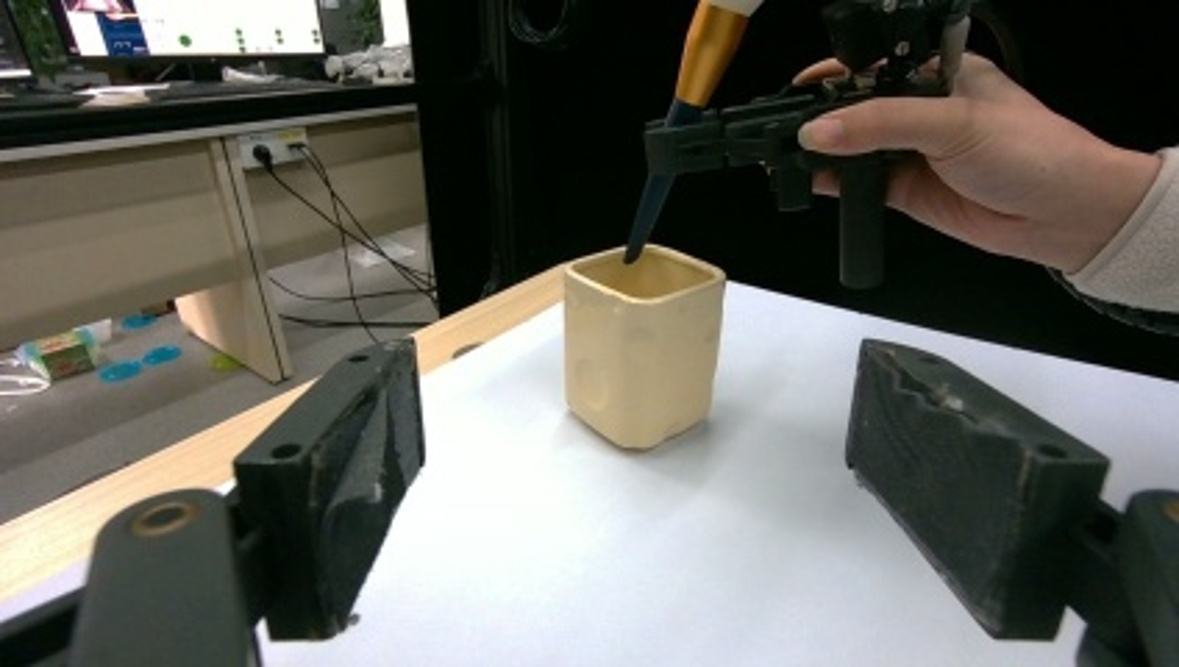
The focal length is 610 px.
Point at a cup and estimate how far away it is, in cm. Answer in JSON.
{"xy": [643, 307], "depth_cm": 33.4}
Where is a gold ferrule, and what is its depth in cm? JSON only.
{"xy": [710, 56], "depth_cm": 30.7}
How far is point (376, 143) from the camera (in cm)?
167.9
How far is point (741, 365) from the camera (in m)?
0.495
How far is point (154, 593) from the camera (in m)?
0.050
